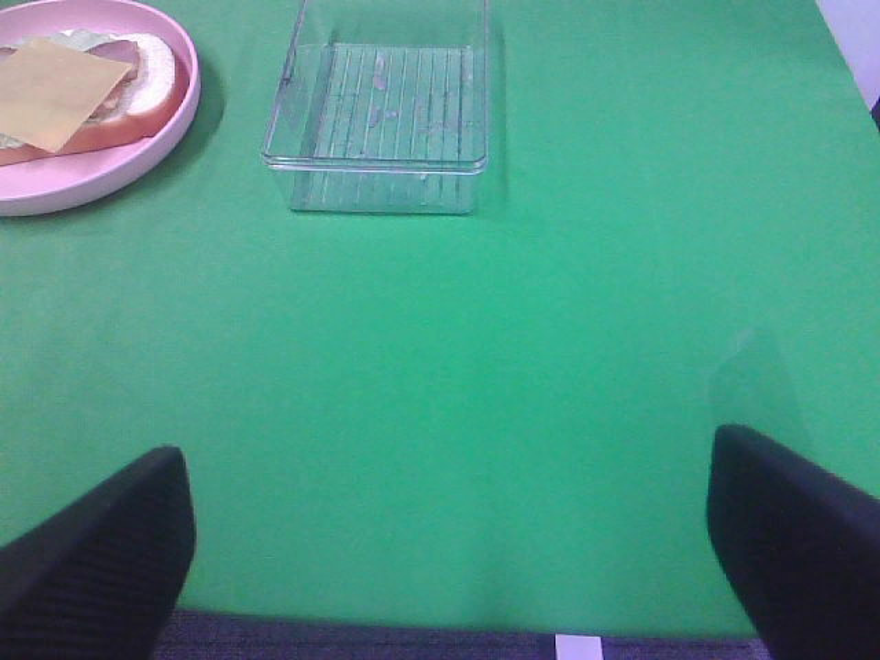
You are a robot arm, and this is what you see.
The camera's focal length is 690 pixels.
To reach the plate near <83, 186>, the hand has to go left.
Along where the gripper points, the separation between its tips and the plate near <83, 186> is 0.314 m.
